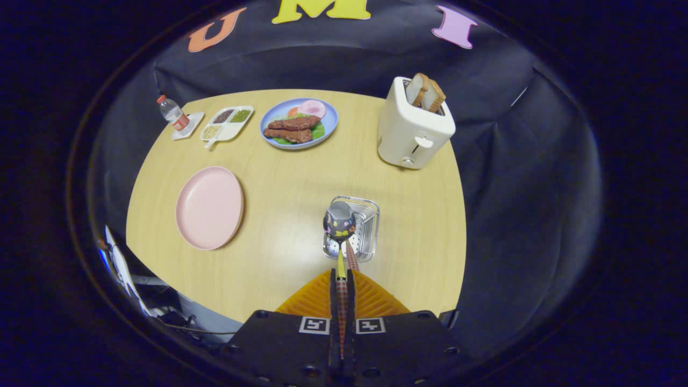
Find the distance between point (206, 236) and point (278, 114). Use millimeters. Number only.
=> 407
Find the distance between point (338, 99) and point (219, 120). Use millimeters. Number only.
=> 399
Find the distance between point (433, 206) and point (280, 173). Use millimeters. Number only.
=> 362
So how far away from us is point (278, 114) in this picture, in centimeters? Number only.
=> 40.8
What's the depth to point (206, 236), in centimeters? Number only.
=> 27.3
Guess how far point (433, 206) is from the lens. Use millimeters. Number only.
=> 373
